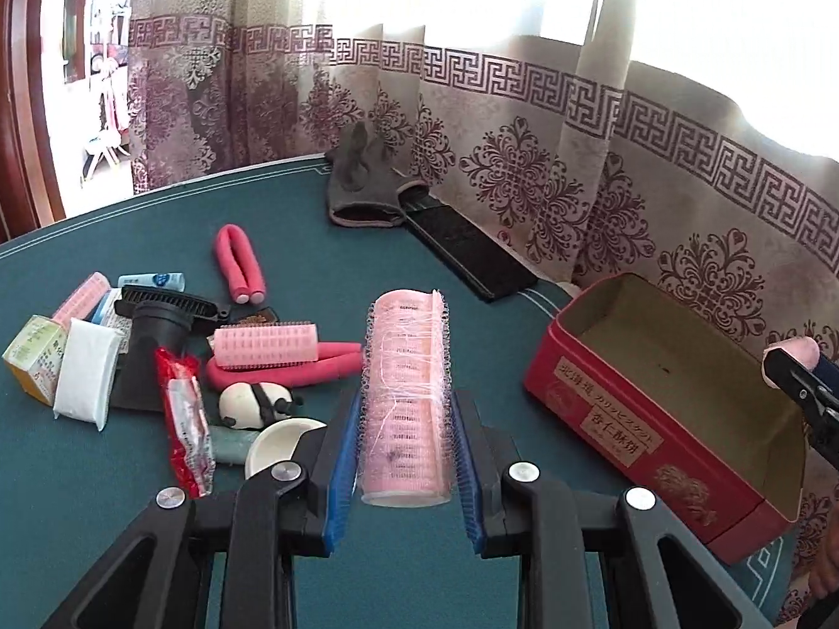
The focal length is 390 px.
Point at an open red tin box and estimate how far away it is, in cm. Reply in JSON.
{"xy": [639, 410], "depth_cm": 20.3}
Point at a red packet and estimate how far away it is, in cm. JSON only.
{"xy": [183, 423], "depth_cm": 19.1}
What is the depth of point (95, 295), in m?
0.275
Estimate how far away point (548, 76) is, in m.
0.360
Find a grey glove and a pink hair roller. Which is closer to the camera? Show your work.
Grey glove: at (363, 190), depth ≈ 46.5 cm
Pink hair roller: at (407, 397), depth ≈ 11.0 cm
Compare the depths: 11.0 < 46.5
Closer: pink hair roller
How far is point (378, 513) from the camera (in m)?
0.203
